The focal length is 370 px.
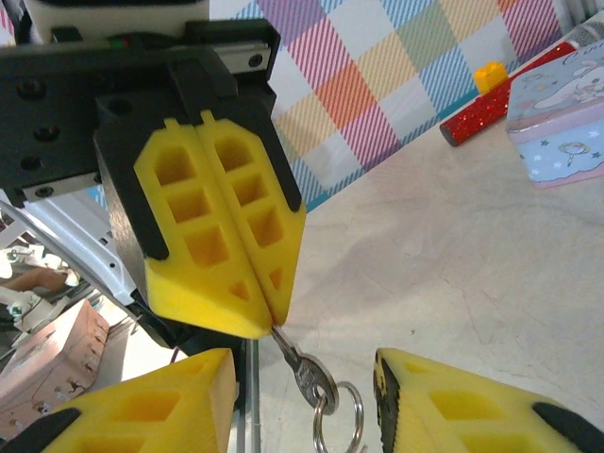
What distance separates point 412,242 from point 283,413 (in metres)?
0.235

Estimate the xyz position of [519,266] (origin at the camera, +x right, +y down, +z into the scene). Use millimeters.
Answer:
(193, 34, 321)

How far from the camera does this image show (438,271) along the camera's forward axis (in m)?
0.376

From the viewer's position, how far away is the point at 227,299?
99mm

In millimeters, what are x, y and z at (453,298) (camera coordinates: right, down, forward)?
(143, 65, 338)

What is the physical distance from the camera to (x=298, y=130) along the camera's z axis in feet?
2.279

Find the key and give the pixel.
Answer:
[307,376]

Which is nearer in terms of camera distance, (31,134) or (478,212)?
(31,134)

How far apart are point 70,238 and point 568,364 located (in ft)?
1.449

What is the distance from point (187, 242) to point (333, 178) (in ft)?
2.160

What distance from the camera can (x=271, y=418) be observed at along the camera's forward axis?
0.360 m

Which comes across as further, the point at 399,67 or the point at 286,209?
the point at 399,67

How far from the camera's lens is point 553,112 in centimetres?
33.0

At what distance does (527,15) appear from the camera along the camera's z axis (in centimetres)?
66.0

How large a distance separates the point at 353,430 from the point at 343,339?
98 millimetres

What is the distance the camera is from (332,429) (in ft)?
1.015

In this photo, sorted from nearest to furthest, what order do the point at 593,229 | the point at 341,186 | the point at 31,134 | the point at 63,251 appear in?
the point at 31,134, the point at 593,229, the point at 63,251, the point at 341,186

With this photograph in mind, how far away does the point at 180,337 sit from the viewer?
0.426 meters
